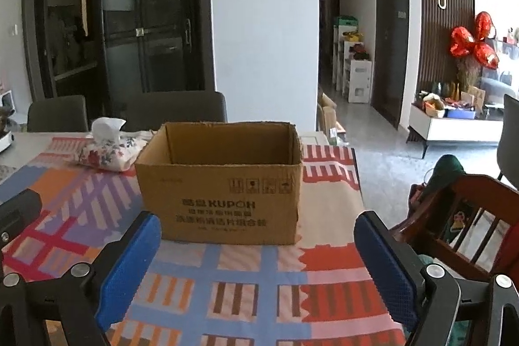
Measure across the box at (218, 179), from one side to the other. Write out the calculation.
True span ≈ 20.5 cm
Edges: (218, 123), (218, 243)
Span in the image = 243 - 123 = 120 px
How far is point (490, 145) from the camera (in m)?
2.071
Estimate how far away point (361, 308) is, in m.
0.285
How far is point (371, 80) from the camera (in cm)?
348.1
